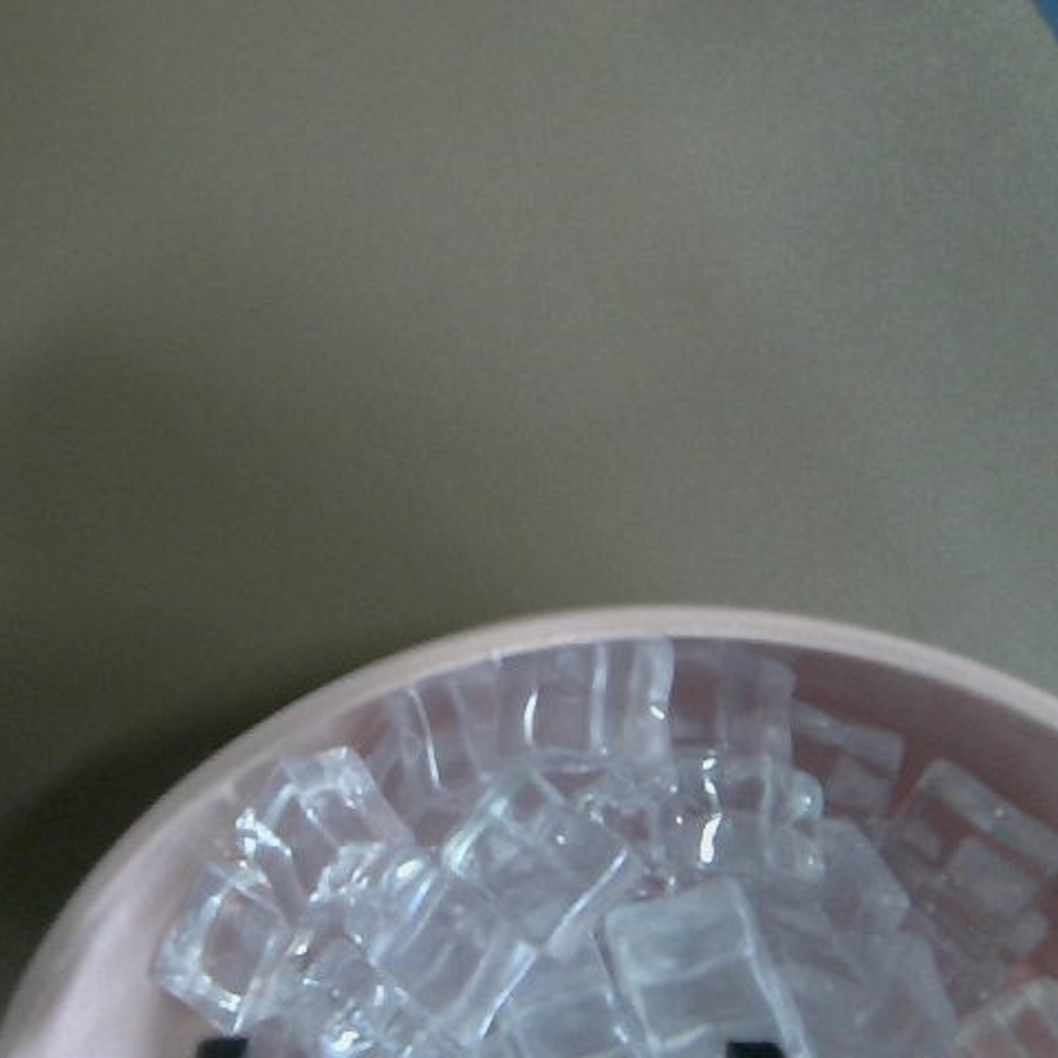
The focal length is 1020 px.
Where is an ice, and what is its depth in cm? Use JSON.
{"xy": [691, 959], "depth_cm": 17.2}
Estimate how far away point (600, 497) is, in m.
0.22
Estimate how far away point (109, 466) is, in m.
0.23
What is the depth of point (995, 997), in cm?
18.3
